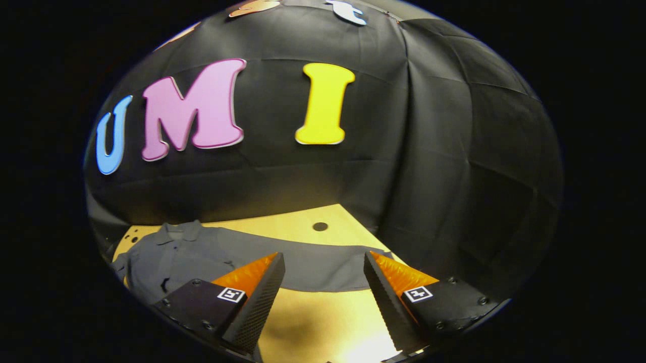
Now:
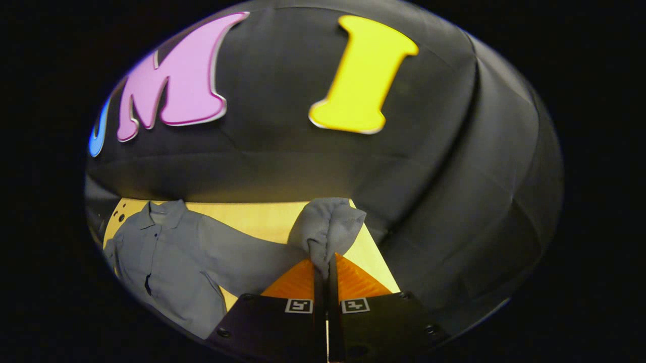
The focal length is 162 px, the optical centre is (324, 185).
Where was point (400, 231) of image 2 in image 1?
[388, 221]
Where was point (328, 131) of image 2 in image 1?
[309, 146]
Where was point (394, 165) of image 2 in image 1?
[363, 166]
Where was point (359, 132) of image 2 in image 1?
[329, 144]
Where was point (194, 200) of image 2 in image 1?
[208, 220]
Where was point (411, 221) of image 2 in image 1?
[396, 210]
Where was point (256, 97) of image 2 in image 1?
[262, 127]
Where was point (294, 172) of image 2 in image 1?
[291, 181]
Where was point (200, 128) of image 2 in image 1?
[222, 150]
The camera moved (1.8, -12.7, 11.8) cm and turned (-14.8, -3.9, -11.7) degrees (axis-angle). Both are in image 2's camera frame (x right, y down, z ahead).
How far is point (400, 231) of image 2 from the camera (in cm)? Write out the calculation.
In image 1: (388, 221)
Lens distortion: too large to triangulate
Depth ≈ 56.2 cm
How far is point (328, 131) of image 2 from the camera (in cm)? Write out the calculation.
In image 1: (309, 146)
Lens distortion: too large to triangulate
Depth ≈ 29.4 cm
